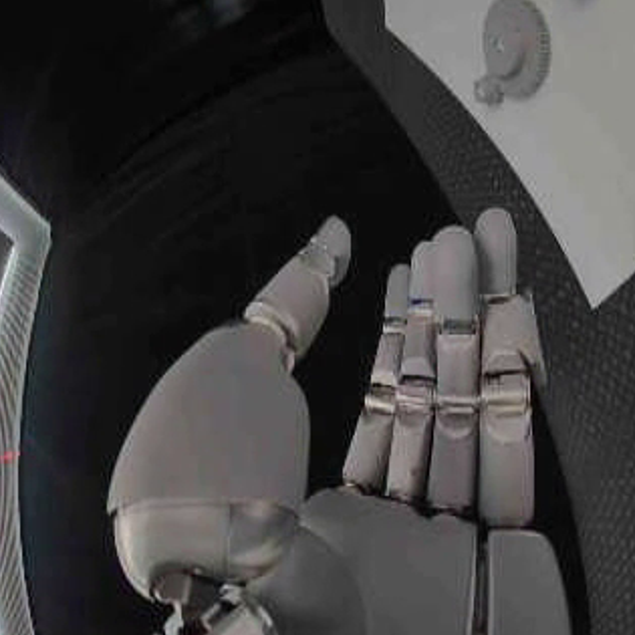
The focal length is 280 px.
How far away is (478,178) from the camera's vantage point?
262 millimetres

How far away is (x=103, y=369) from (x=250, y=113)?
88.6 centimetres

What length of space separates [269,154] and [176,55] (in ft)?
1.550

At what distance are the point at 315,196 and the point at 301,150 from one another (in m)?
0.157

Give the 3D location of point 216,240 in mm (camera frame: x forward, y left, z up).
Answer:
(855, 324, 199)

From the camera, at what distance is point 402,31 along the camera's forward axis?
0.274 meters

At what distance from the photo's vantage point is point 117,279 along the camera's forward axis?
909 mm

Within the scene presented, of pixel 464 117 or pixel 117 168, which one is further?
pixel 117 168

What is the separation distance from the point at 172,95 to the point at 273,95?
37.8 cm

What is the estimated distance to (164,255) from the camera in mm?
885

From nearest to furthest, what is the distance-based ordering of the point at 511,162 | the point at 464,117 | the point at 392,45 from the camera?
the point at 511,162
the point at 464,117
the point at 392,45

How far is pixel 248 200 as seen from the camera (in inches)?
33.69

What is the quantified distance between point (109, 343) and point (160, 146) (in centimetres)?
64.3

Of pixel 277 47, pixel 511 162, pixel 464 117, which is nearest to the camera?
pixel 511 162

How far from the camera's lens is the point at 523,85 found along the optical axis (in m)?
0.130

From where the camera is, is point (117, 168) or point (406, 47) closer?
point (406, 47)

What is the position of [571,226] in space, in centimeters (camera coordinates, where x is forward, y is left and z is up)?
(14.4, -18.0, 5.5)

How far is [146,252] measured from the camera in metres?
0.904

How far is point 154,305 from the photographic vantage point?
85.3cm

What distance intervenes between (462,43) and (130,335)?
1049mm

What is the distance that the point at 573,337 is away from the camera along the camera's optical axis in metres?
0.180

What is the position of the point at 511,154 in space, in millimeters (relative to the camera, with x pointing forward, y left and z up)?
(182, -158, 111)

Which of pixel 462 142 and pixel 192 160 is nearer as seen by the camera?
pixel 462 142
